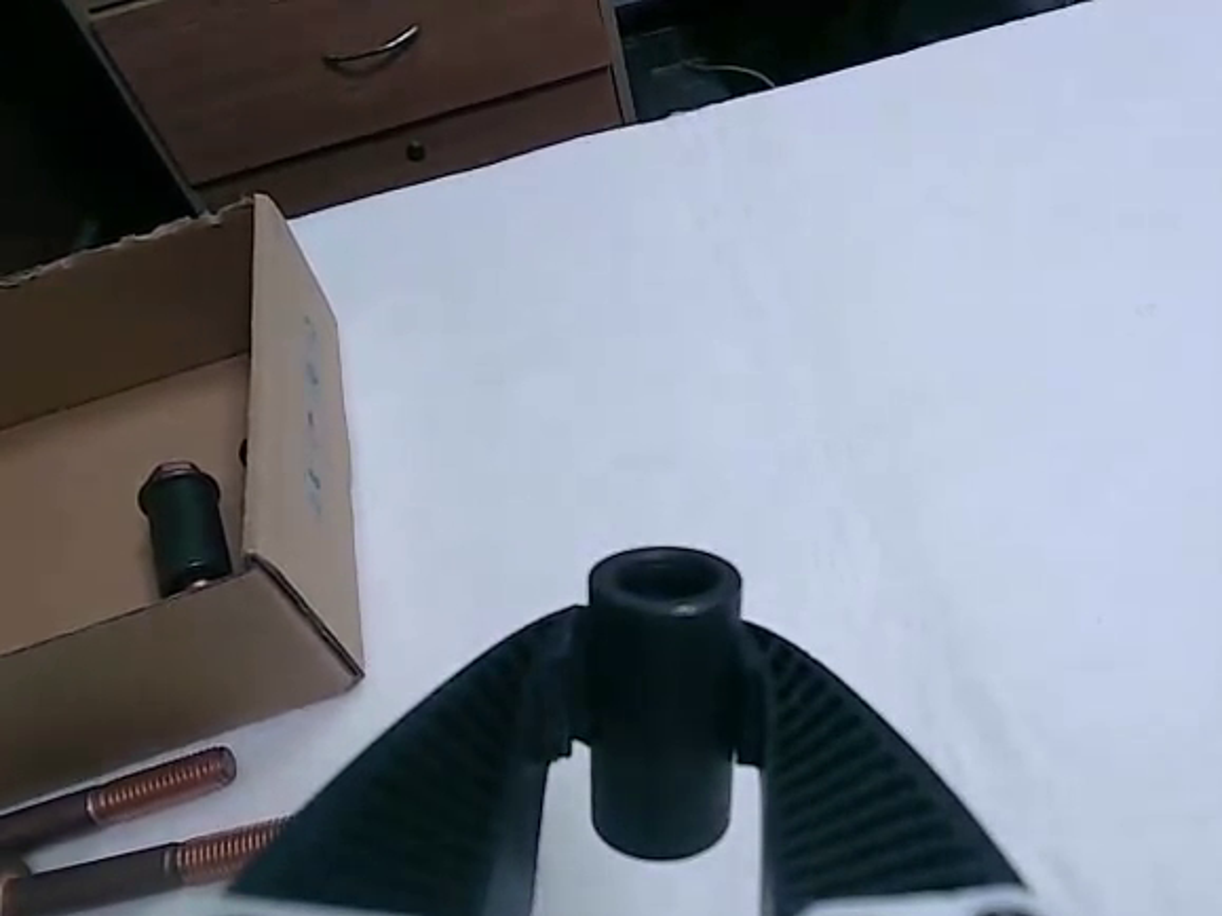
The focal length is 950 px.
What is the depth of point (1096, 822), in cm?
17.8
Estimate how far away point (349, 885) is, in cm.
8.3
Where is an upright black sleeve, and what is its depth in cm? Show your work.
Position in the image: (661, 716)
Edges: (666, 860), (682, 546)
Apparent size = √((682 - 666)² + (860 - 546)²) = 314 px
Actual size ≈ 4.3 cm
Depth = focal length × actual size / apparent size = 950 × 4.3 / 314 = 13.0 cm
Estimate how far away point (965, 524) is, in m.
0.22
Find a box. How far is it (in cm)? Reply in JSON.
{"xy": [298, 484], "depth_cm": 22.0}
